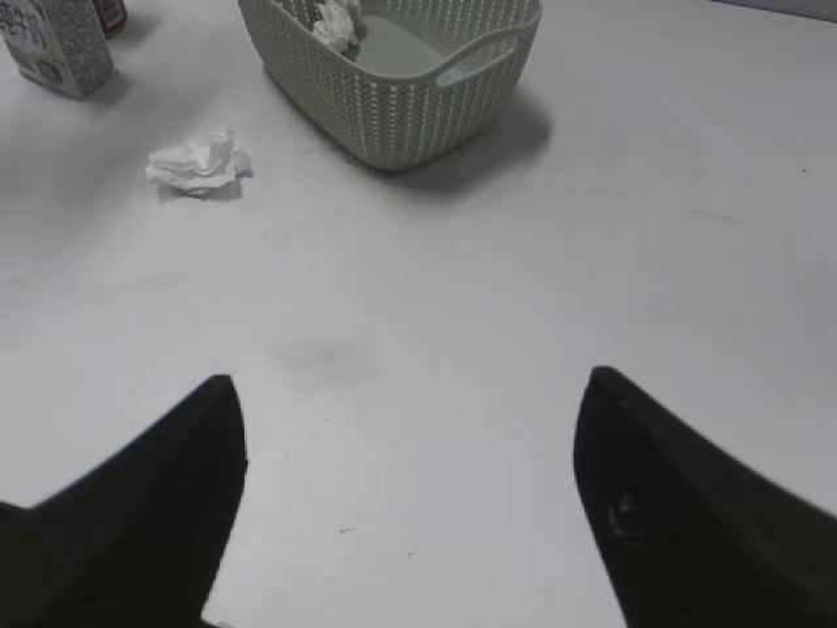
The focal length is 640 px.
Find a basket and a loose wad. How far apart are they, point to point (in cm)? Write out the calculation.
Basket: at (391, 113), depth ≈ 38.5 cm
Loose wad: at (196, 160), depth ≈ 42.8 cm
Difference in the image plane ≈ 13.3 cm
Depth difference = 42.8 - 38.5 = 4.3 cm
Distance = sqrt(difference in the image plane^2 + depth difference^2) = sqrt(13.3^2 + 4.3^2) = 14.0 cm
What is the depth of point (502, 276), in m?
0.397
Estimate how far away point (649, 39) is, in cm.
54.8
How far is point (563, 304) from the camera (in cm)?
38.6
